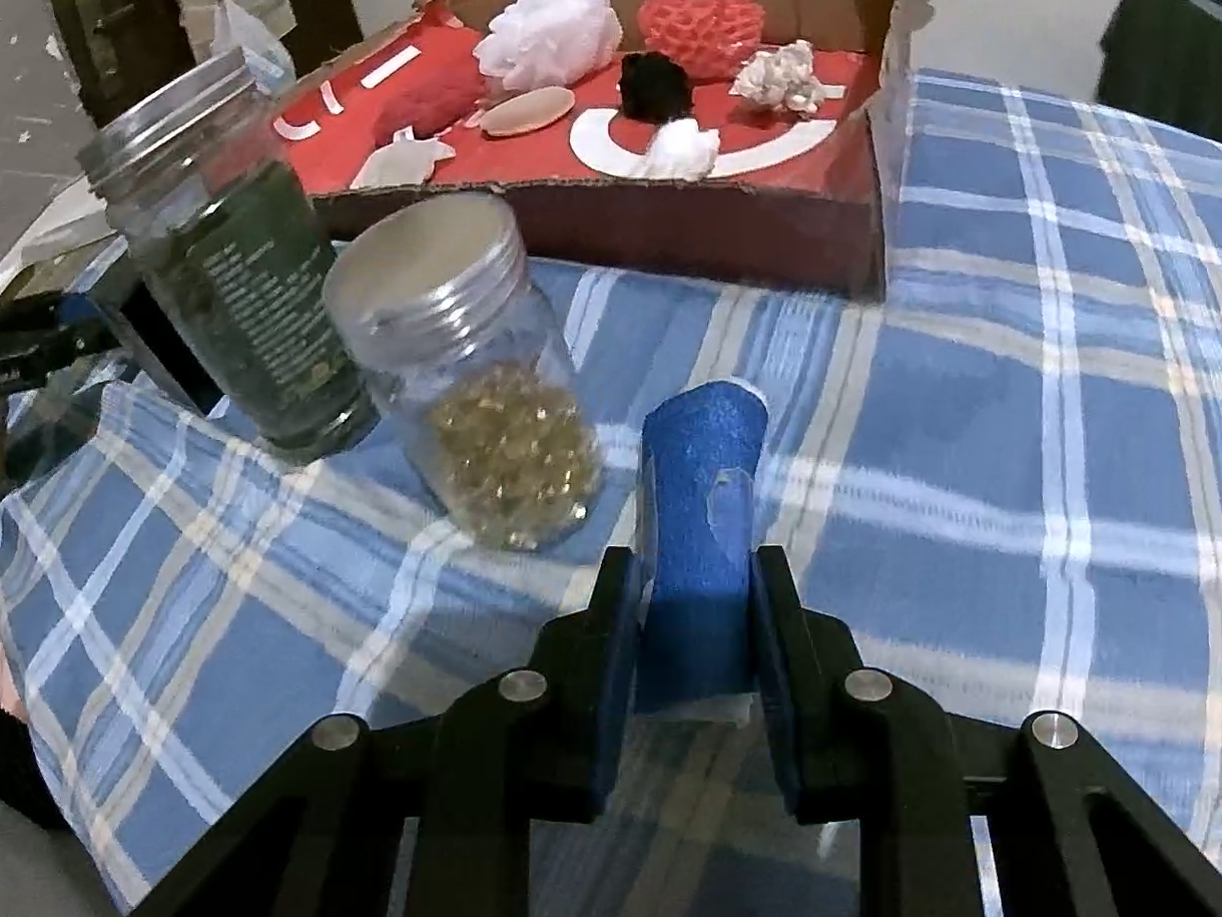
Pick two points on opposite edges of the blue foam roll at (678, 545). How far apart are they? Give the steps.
Real size ≈ 2.2 cm
Edge pixels: (640, 543), (750, 550)
Apparent size = √((750 - 640)² + (550 - 543)²) = 110 px
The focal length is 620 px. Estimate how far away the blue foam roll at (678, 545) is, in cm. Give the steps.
Depth = focal length × real size / apparent size = 620 × 2.2 / 110 = 12.4 cm
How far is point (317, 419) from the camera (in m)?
0.17
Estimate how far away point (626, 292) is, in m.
0.20
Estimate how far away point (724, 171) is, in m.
0.25
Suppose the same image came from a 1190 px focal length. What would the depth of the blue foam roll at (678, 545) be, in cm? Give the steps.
Depth = focal length × real size / apparent size = 1190 × 2.2 / 110 = 23.8 cm
